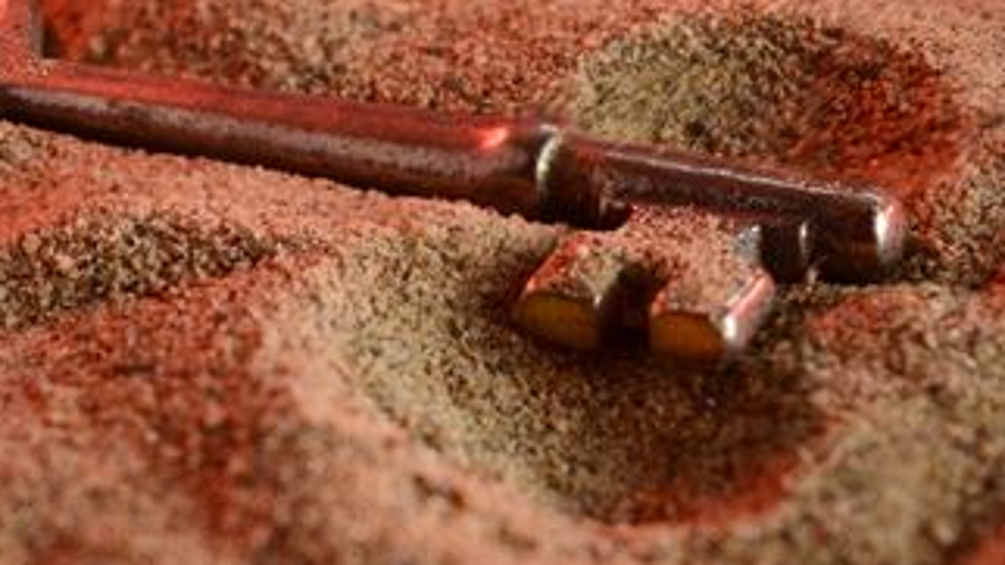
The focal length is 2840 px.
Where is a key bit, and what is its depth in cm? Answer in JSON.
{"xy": [650, 288], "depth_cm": 16.6}
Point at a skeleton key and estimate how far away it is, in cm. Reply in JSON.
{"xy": [282, 135], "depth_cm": 17.9}
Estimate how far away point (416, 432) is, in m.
0.16
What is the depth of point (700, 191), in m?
0.17
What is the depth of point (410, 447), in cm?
15.7
